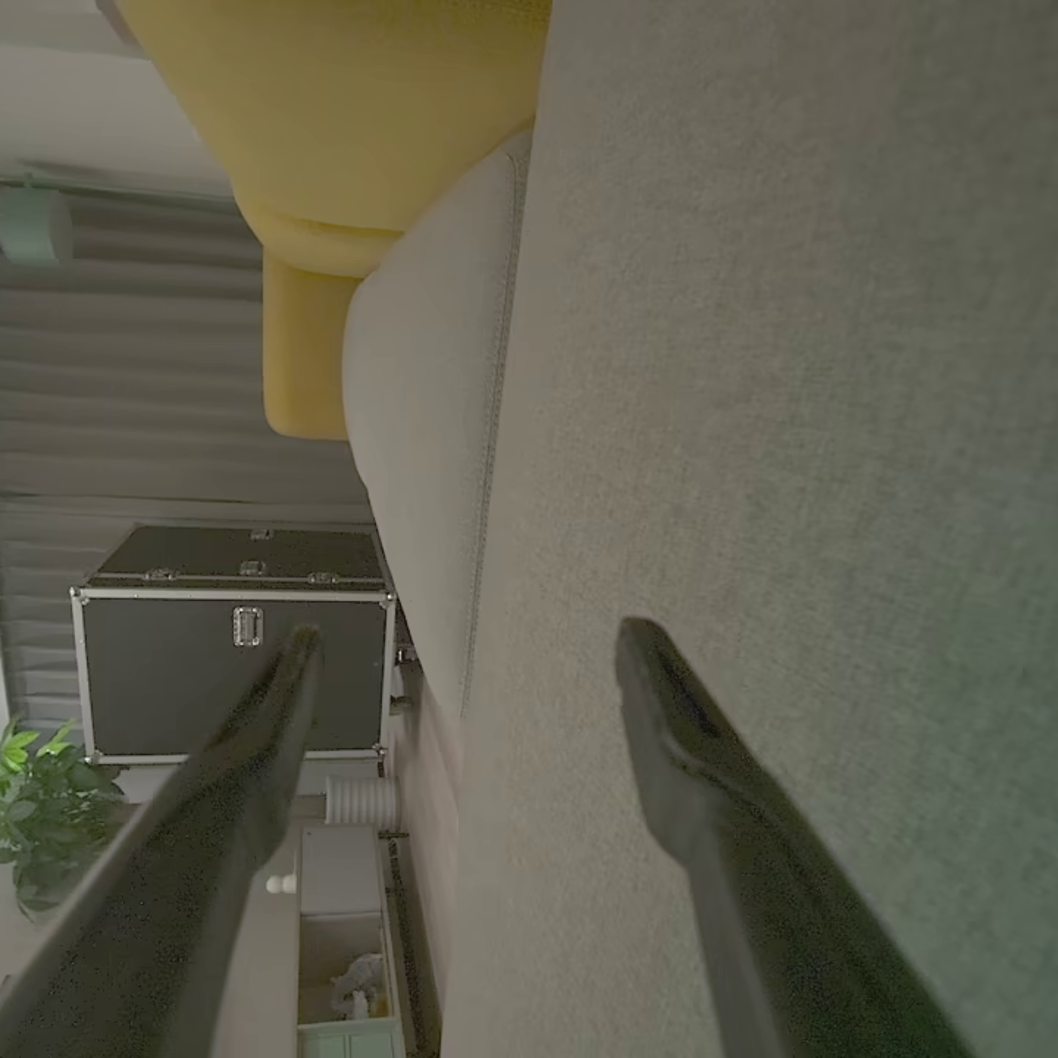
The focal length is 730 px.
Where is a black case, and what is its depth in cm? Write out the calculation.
Position in the image: (194, 600)
Edges: (75, 644), (393, 644)
Apparent span = 393 - 75 = 318 px
Physical span ~ 115.0 cm
Distance = focal length * physical span / apparent span = 730 * 115.0 / 318 = 264.0 cm
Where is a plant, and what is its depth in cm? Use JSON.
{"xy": [43, 798], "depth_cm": 309.8}
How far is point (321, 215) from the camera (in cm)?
138.3
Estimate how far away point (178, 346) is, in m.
3.378
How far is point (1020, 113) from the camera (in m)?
0.105
